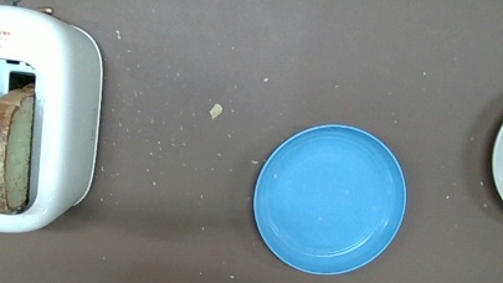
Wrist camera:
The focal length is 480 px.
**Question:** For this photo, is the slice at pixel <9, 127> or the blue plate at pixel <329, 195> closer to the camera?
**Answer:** The slice

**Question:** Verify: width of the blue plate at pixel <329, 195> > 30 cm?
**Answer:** No

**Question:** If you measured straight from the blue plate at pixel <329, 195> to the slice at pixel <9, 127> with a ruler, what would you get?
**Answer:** 41.2 cm

